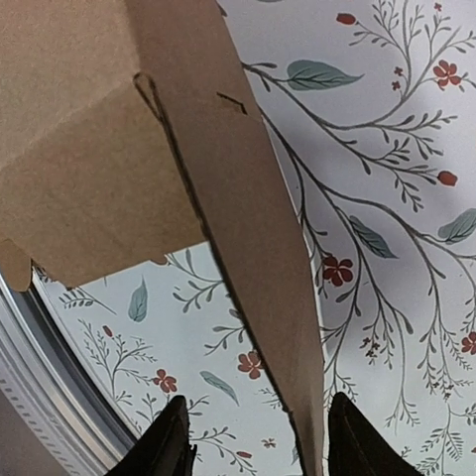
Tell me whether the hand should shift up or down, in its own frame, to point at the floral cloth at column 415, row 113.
Up
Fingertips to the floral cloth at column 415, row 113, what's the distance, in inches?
5.1 in
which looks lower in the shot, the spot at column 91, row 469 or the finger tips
The spot at column 91, row 469
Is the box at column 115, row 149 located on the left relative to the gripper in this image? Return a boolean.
True
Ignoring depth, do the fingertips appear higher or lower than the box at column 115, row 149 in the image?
Lower
